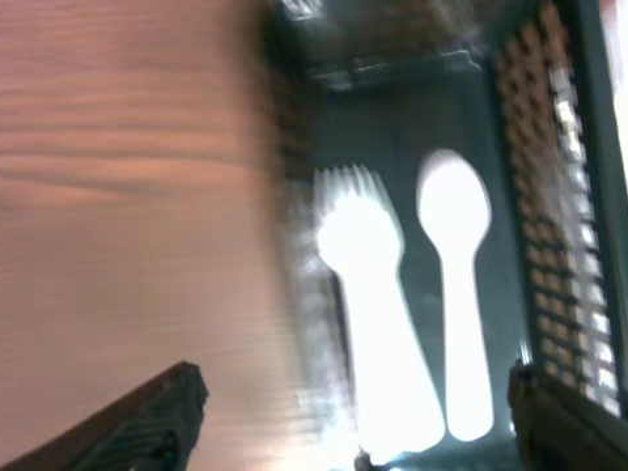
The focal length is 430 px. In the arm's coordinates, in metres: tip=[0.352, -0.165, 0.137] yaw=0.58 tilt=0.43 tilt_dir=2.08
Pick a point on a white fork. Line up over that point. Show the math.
White fork: at (374, 321)
Spot straight below the gripper: (340, 287)
Gap right in the image ≈ 0.020 m
Gap up in the image ≈ -0.019 m
Image right, in the arm's axes = (cos(yaw), sin(yaw)) = (cos(0.58), sin(0.58)) = (0.836, 0.548)
Image up, in the arm's axes = (-sin(yaw), cos(yaw)) = (-0.548, 0.836)
Move = gap right × image right + gap up × image up = 0.020 × (0.836, 0.548) + (-0.019) × (-0.548, 0.836) = (0.027, -0.005) m
Target = tip + move = (0.352, -0.165) + (0.027, -0.005) = (0.379, -0.170) m
Distance to move = √(0.027² + (-0.005)²) = 0.027 m
Lined up already (within 0.02 m)? 0.027 ≥ 0.02, so no
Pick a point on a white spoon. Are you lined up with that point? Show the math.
White spoon: at (455, 288)
Spot straight below the gripper: (340, 287)
Gap right in the image ≈ 0.065 m
Gap up in the image ≈ 0.001 m
Image right, in the arm's axes = (cos(yaw), sin(yaw)) = (cos(0.58), sin(0.58)) = (0.836, 0.548)
Image up, in the arm's axes = (-sin(yaw), cos(yaw)) = (-0.548, 0.836)
Move = gap right × image right + gap up × image up = 0.065 × (0.836, 0.548) + 0.001 × (-0.548, 0.836) = (0.054, 0.036) m
Target = tip + move = (0.352, -0.165) + (0.054, 0.036) = (0.406, -0.129) m
Distance to move = √(0.054² + 0.036²) = 0.065 m
Lined up (within 0.02 m)? 0.065 ≥ 0.02, so no
